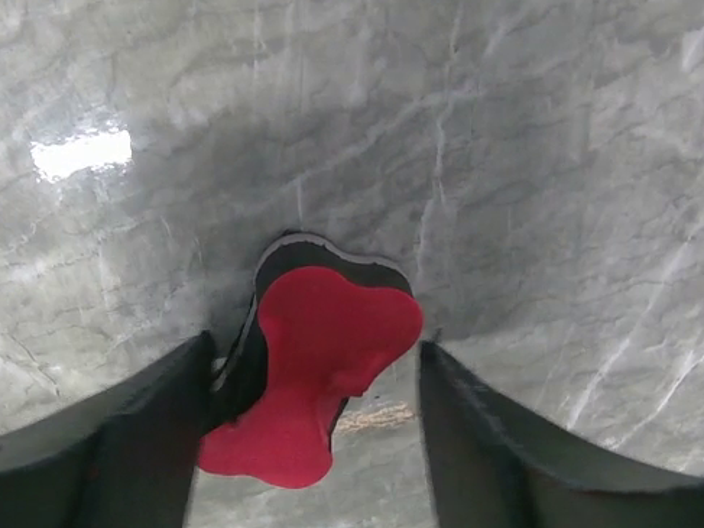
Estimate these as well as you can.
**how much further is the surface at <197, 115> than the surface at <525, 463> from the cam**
The camera's distance to the surface at <197, 115> is greater than its distance to the surface at <525, 463> by 0.05 m.

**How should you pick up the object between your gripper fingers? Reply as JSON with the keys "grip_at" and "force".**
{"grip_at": "the narrow middle", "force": "gentle but firm"}

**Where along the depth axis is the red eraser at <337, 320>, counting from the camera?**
From the lens, the red eraser at <337, 320> is about 0.13 m away.

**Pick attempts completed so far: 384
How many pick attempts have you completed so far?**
You have completed 384 pick attempts so far.

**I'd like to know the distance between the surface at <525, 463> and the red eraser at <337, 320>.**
Taking depth into account, the surface at <525, 463> and the red eraser at <337, 320> are 0.06 m apart.

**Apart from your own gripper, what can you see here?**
A red and black object, a grey marbled surface

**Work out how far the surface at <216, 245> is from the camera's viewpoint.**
Measured from the camera, the surface at <216, 245> is 0.13 m away.

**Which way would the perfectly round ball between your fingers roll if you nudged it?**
It isn't a ball; it has a narrow middle and wider, lobed ends.

